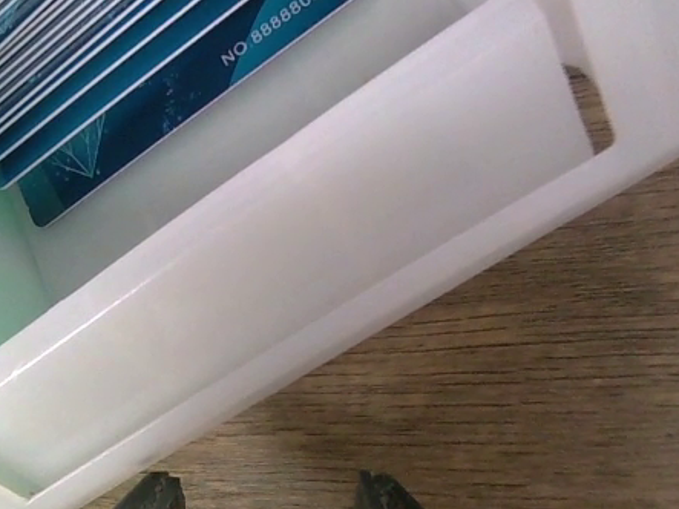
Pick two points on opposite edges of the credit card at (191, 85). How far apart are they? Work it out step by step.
Actual size ≈ 1.1 cm
Edges: (172, 59), (207, 106)
Size in pixels = √((207 - 172)² + (106 - 59)²) = 59 px
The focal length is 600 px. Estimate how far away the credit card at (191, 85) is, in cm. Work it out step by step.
Depth = focal length × actual size / size in pixels = 600 × 1.1 / 59 = 11.2 cm
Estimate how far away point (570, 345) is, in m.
0.096
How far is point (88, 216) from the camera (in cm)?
12.4
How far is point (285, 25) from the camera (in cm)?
10.9
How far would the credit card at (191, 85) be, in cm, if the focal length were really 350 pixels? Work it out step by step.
Depth = focal length × actual size / size in pixels = 350 × 1.1 / 59 = 6.5 cm
